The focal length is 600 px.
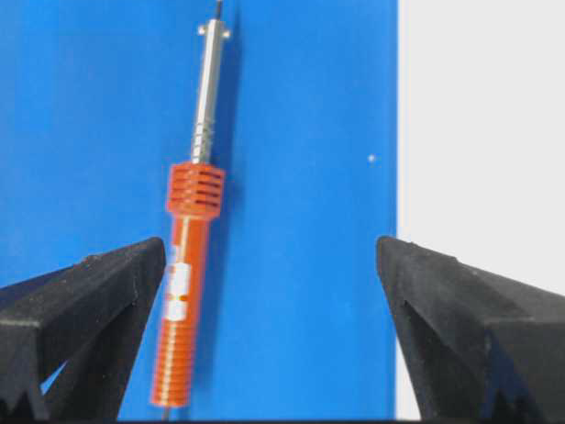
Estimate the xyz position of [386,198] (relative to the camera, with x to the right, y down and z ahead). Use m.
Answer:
(0.052, -0.007, 0.297)

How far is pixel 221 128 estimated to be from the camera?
0.289m

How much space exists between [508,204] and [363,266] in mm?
82

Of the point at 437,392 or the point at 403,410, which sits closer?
the point at 437,392

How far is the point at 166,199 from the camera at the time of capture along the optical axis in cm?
28.0

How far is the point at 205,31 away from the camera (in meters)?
0.285

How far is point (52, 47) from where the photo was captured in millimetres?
281

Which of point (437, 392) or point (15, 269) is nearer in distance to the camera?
point (437, 392)

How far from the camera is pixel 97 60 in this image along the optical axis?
283mm

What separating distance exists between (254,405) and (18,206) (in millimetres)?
142

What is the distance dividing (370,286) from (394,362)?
0.038 m

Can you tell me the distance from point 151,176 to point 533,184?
191mm

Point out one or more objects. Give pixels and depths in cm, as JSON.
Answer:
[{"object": "iron", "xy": [188, 266], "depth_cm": 26.0}]

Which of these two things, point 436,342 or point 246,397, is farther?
point 246,397

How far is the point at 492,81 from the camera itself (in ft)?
1.018

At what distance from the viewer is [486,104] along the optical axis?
30.8 centimetres

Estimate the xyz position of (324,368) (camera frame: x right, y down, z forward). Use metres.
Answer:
(0.020, 0.075, 0.284)

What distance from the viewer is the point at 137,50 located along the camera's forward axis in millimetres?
286
